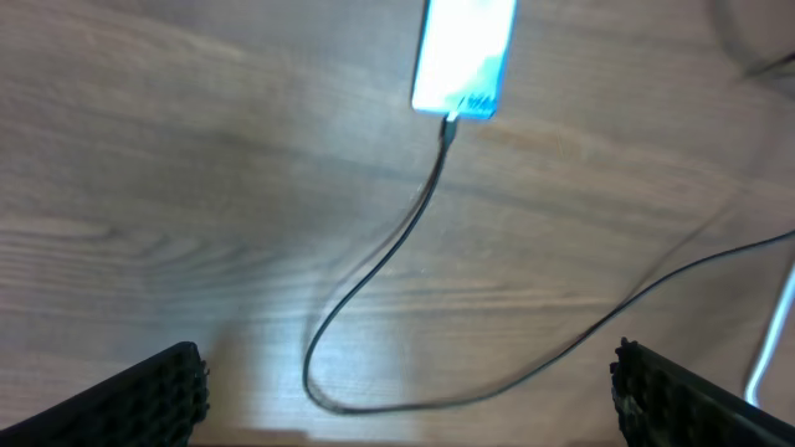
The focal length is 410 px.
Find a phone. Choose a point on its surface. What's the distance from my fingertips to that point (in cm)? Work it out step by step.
Where the fingertips would meet: at (394, 366), depth ≈ 9.5 cm
Phone: at (467, 24), depth ≈ 33.2 cm
Forward = object depth - fingertip depth = 33.2 - 9.5 = 23.7 cm
Right of the fingertips ≈ 5.8 cm
Down from the fingertips ≈ -19.9 cm
Straight-line distance = √(forward² + right² + down²) = √(23.7² + 5.8² + (-19.9)²) = 31.5 cm
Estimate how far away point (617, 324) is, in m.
0.45
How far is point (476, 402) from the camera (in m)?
0.44
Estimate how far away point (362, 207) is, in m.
0.36
